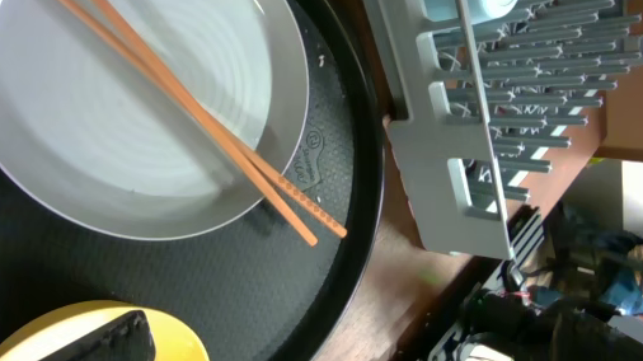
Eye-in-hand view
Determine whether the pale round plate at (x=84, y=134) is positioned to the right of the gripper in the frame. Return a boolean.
false
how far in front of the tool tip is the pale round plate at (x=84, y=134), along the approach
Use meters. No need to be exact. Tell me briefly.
Around 0.14 meters forward.
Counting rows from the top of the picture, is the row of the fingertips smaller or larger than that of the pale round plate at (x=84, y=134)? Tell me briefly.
The row number is larger for the fingertips.
